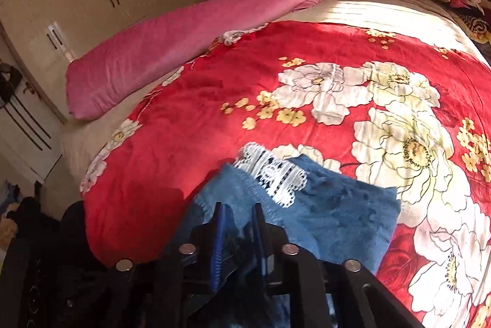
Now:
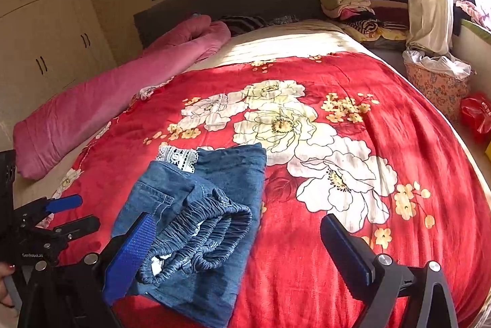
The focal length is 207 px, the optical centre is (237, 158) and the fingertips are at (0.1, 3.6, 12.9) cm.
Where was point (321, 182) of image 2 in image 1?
[438, 271]
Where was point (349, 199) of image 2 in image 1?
[450, 301]
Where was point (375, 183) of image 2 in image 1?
[476, 286]
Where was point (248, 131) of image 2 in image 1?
[373, 143]
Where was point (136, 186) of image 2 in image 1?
[196, 203]
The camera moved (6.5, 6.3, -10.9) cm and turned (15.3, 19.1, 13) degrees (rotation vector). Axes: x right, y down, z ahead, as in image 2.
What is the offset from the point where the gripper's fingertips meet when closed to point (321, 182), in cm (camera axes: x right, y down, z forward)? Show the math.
Same point in image 1: (438, 271)
Lens distortion: too large to triangulate
Depth ≈ 23.6 cm
Right of the camera ≈ 10.2 cm
Down from the camera ≈ 2.9 cm
Offset = (right, down, depth) - fingertips = (10.2, 2.9, 23.6) - (0.1, 3.6, 12.9) = (10.1, -0.7, 10.7) cm
Between the fingers? no
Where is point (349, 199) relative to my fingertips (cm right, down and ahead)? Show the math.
Same point in image 1: (450, 301)
Lens distortion: too large to triangulate
Depth ≈ 21.0 cm
Right of the camera ≈ 12.9 cm
Down from the camera ≈ 4.7 cm
Offset = (right, down, depth) - fingertips = (12.9, 4.7, 21.0) - (0.1, 3.6, 12.9) = (12.8, 1.1, 8.1) cm
Between the fingers? no
